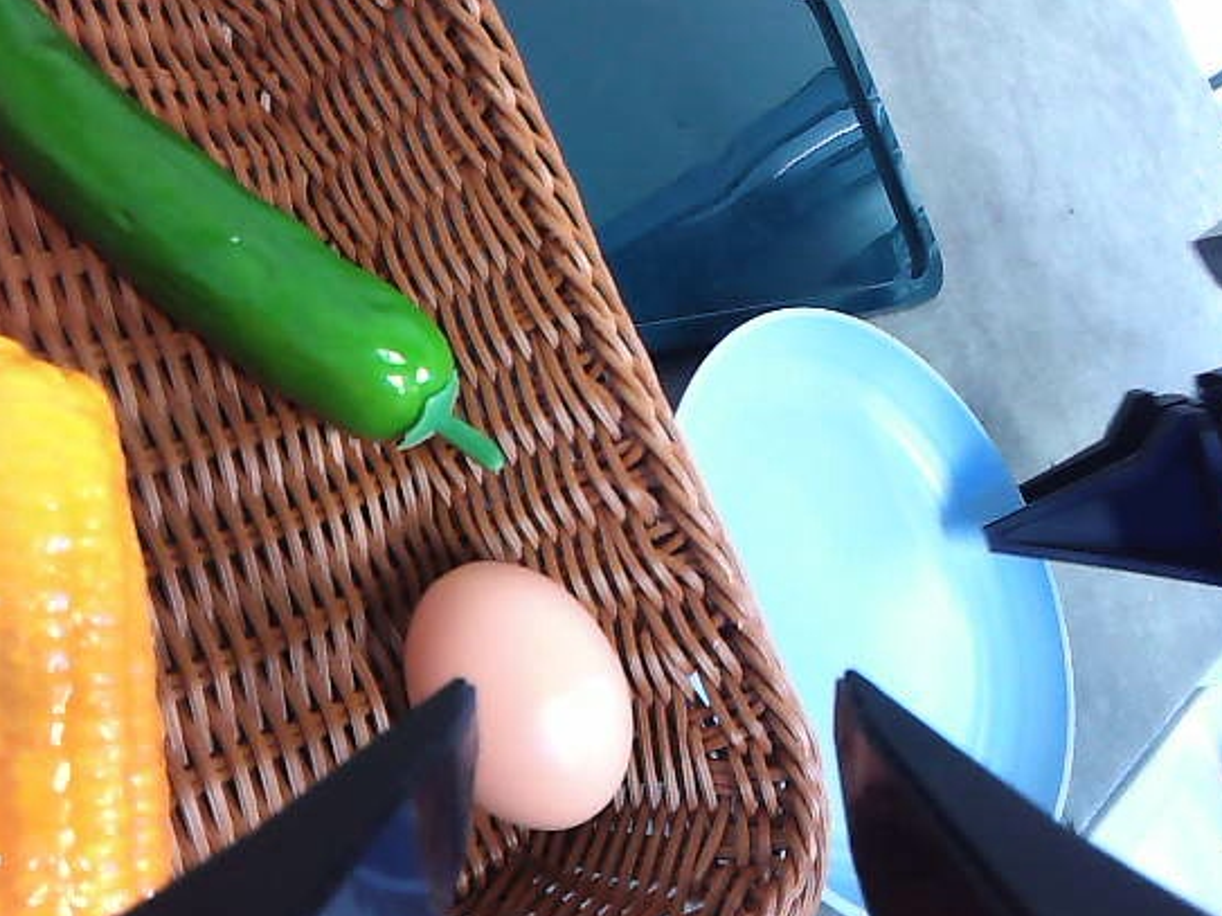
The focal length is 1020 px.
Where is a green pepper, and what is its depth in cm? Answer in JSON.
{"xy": [194, 230], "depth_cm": 20.7}
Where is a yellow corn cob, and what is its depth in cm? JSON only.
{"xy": [23, 638], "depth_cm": 14.8}
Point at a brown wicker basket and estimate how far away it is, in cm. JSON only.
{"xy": [595, 365], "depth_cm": 23.8}
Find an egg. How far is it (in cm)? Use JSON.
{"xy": [518, 696], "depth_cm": 20.8}
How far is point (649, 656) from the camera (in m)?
0.240
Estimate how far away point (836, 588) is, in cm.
35.7
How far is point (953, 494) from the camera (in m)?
0.411
